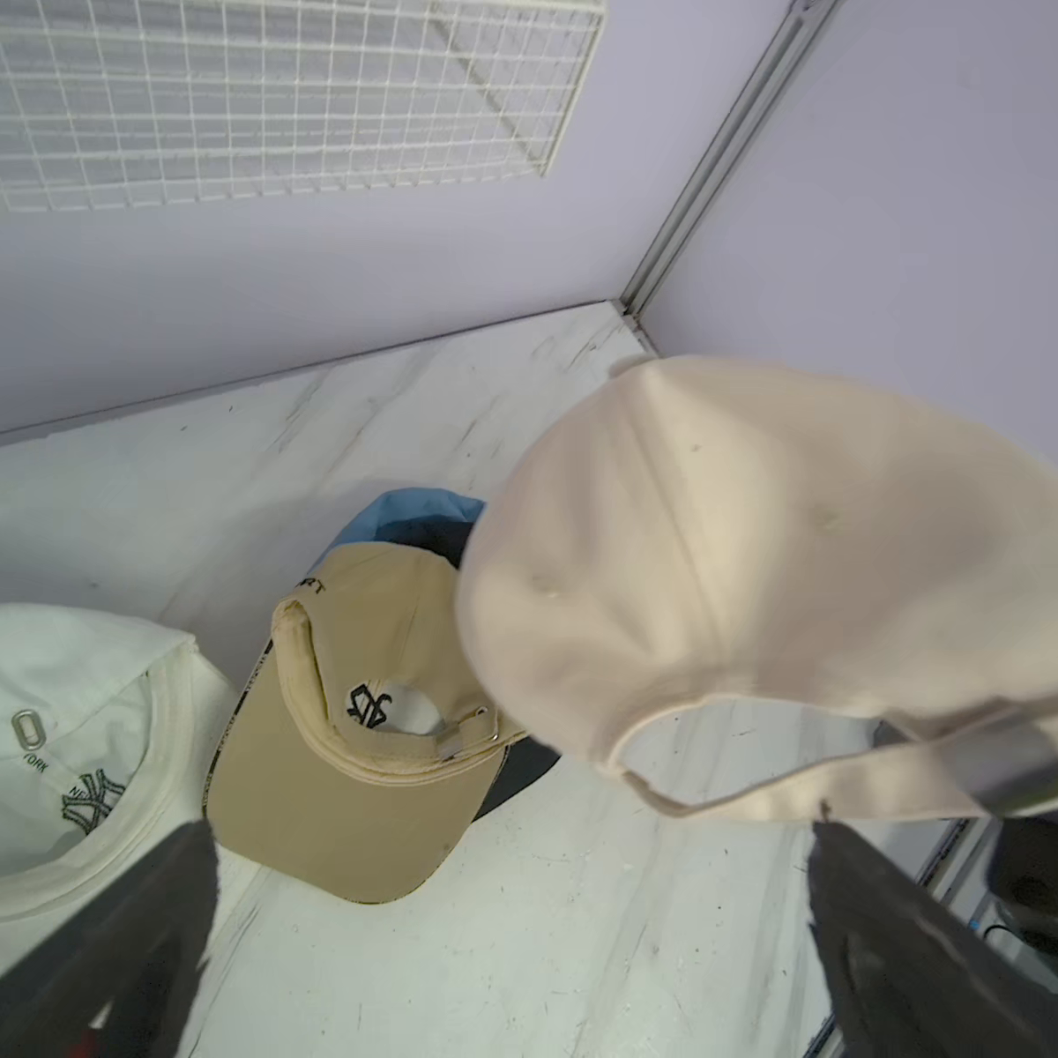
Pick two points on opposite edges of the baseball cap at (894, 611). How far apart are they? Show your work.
Real span ≈ 9.7 cm
Opposite edges: (894, 394), (894, 817)
Span in pixels = 817 - 394 = 423 px
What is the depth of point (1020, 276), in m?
0.541
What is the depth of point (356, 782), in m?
0.411
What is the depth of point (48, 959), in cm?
6.5
